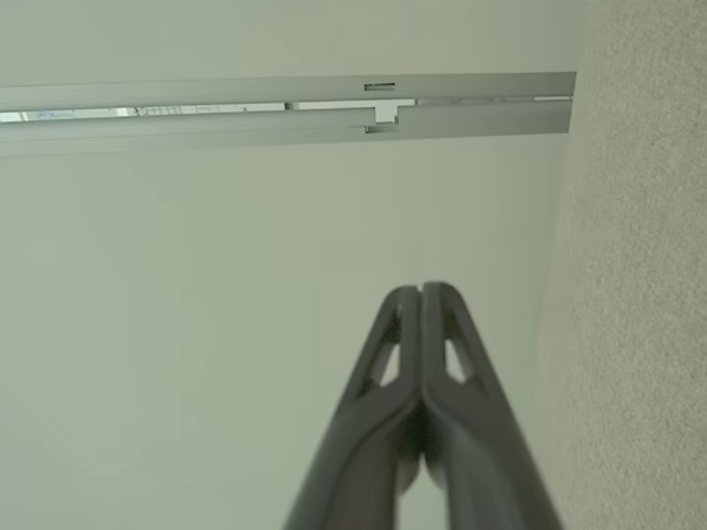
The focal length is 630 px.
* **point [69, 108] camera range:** 27.7 inches
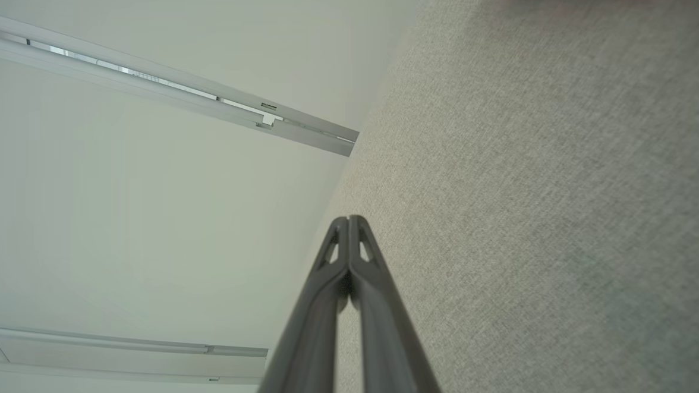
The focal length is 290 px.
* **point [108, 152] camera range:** 25.6 inches
